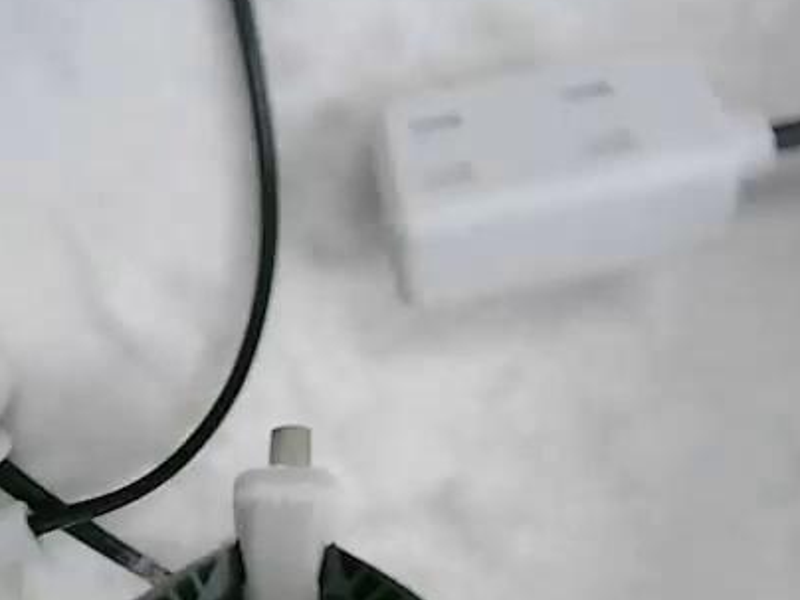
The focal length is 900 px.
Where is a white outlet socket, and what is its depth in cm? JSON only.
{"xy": [561, 165], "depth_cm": 12.6}
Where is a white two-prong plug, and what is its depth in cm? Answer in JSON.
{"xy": [282, 533], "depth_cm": 12.1}
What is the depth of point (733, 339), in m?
0.16
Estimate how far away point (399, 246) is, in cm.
13.2
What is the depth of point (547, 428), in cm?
16.8
